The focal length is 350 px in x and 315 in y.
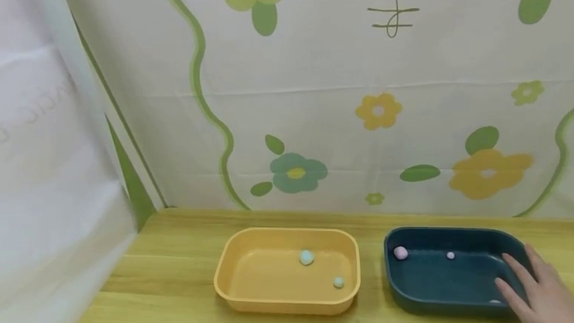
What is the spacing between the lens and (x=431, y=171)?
26.96 inches

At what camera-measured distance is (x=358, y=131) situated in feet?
2.091

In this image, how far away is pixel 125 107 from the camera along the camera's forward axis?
68.2 centimetres

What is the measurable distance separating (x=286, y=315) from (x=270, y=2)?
55.2cm

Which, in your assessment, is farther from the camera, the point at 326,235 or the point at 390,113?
the point at 326,235

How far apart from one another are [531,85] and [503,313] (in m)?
0.416

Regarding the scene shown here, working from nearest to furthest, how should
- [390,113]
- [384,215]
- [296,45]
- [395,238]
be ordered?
[296,45], [390,113], [395,238], [384,215]

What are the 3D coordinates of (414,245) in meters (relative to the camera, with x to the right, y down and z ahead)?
(0.252, 0.183, 0.677)

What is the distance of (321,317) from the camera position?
1.918 feet

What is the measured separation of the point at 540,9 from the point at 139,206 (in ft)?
2.717

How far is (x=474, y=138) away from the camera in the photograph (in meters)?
0.611

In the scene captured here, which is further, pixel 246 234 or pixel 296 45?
pixel 246 234

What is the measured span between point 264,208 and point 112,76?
1.397 ft

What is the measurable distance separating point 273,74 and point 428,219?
1.594 ft

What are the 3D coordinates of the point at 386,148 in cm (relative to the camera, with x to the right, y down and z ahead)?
(19.2, -2.9, 65.9)

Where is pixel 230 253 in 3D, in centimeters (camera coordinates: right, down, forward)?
(-10.6, 19.2, 66.8)

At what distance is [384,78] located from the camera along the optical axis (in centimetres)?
55.7

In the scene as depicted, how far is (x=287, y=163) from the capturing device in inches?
28.05

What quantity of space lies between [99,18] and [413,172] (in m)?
0.631

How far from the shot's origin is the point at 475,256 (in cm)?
65.2

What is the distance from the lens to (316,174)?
728mm

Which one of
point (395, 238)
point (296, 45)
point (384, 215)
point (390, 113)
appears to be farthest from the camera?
point (384, 215)

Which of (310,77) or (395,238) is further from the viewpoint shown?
(395,238)
